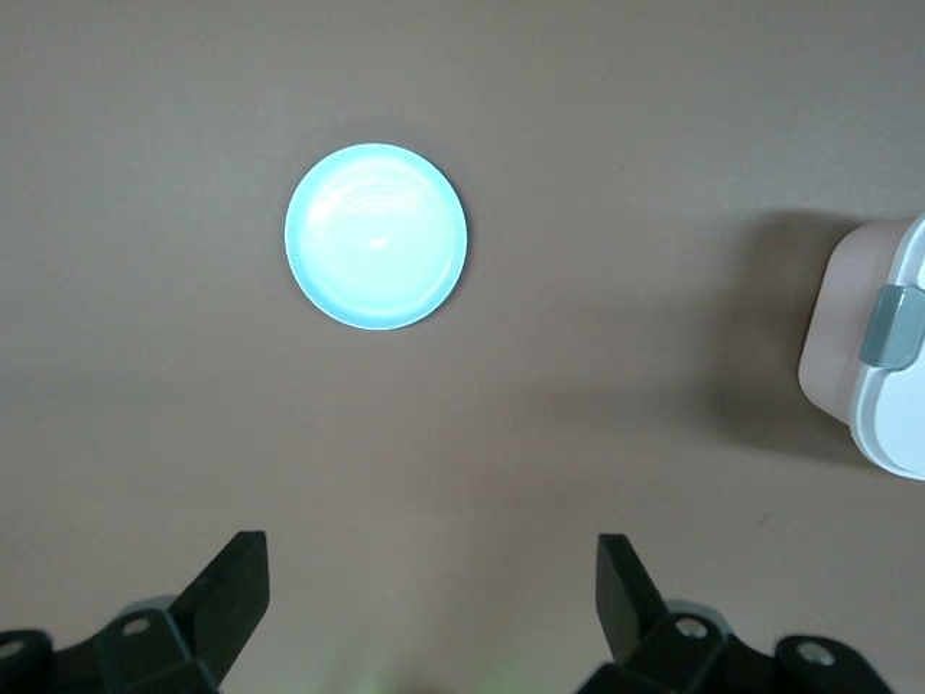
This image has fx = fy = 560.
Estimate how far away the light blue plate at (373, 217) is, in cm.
56.0
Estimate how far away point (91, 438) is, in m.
0.64
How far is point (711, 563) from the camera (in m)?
0.64
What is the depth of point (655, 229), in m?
0.57
